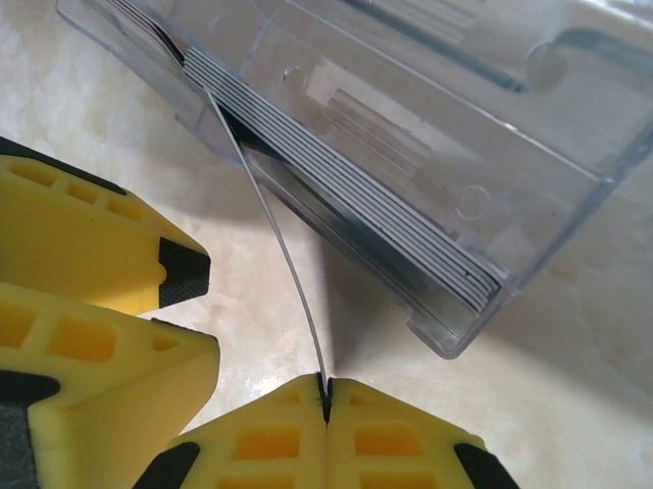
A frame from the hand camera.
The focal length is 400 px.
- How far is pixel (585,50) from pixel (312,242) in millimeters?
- Around 94 mm.
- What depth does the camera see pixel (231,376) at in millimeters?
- Around 159 mm.
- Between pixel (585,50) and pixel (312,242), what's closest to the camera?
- Pixel (585,50).
